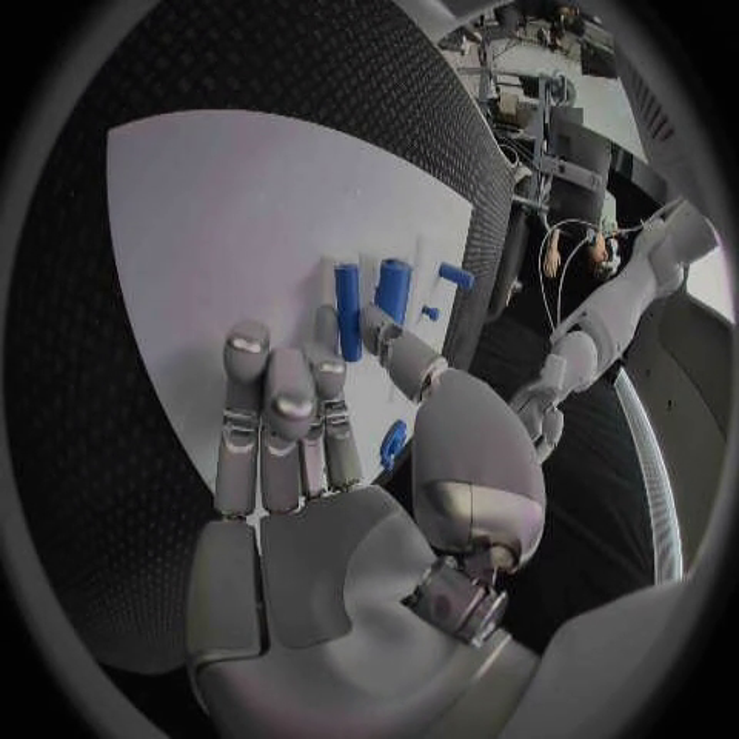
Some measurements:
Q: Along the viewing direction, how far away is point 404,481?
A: 19.0 in
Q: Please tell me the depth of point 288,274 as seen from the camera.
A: 4.5 in
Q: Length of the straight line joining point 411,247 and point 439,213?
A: 2.5 in
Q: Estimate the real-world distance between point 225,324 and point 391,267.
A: 4.4 in
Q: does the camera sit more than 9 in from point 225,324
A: no
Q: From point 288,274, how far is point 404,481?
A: 19.0 in
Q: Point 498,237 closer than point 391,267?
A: no
